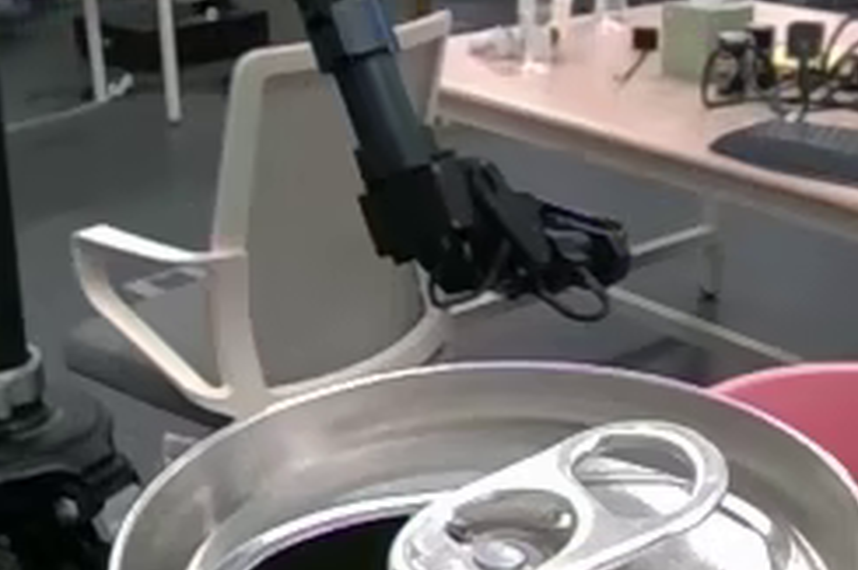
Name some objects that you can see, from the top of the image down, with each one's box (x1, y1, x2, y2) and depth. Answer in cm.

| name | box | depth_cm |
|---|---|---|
| tissue box | [658, 0, 756, 84] | 238.8 |
| white office chair | [70, 14, 448, 423] | 195.6 |

